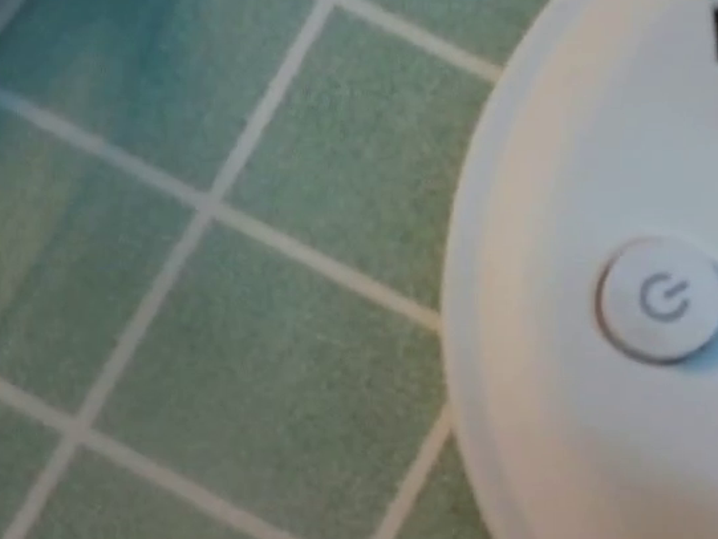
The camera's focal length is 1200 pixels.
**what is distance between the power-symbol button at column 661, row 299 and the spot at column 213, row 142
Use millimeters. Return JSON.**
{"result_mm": 77}

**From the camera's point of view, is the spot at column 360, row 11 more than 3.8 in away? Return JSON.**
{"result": true}

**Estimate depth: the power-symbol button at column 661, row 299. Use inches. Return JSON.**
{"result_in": 5.5}

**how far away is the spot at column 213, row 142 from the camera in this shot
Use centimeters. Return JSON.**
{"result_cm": 18.5}

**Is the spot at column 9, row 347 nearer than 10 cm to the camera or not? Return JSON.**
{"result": false}

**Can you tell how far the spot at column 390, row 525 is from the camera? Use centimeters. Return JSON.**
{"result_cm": 17.2}

